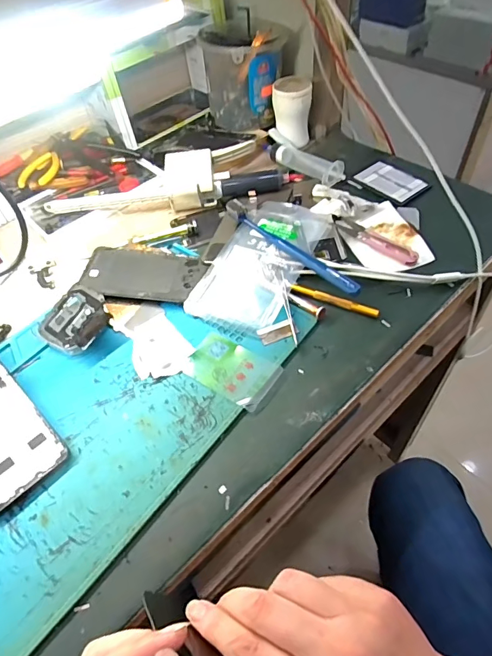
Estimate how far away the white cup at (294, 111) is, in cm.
61.2
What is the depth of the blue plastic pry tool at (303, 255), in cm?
46.5
